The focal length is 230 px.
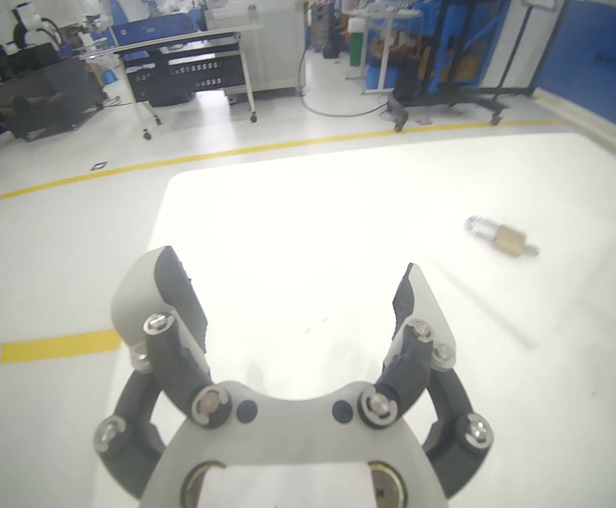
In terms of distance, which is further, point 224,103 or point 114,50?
point 224,103

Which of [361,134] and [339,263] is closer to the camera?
[339,263]

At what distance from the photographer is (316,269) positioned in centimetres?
29.8

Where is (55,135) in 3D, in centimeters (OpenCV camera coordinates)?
(-322.3, -156.9, 276.7)

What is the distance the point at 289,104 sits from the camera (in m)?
2.709

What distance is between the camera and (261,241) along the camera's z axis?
0.332m

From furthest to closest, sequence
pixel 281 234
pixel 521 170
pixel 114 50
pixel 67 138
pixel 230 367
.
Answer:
pixel 67 138 > pixel 114 50 > pixel 521 170 > pixel 281 234 > pixel 230 367

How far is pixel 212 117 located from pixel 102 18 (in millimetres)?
1549

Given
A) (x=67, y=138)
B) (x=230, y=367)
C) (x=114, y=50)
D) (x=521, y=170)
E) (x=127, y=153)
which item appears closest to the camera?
(x=230, y=367)

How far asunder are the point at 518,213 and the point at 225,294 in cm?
45.2

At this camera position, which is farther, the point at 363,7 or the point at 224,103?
the point at 224,103

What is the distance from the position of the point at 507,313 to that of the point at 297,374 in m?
0.244

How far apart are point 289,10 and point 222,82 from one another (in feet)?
3.501

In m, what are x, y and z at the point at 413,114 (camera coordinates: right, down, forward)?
(1.156, -1.414, 2.263)

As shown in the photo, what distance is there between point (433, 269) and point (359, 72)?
434.5 cm

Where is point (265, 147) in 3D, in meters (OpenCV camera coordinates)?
(-0.298, -0.949, 2.036)

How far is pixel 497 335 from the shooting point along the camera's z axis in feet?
0.768

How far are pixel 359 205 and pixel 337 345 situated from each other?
0.738 ft

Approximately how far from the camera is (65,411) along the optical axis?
852 mm

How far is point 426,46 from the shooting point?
84.58 inches

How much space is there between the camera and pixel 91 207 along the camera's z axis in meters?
1.665

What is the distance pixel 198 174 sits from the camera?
0.448m

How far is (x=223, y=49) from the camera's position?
6.673 ft
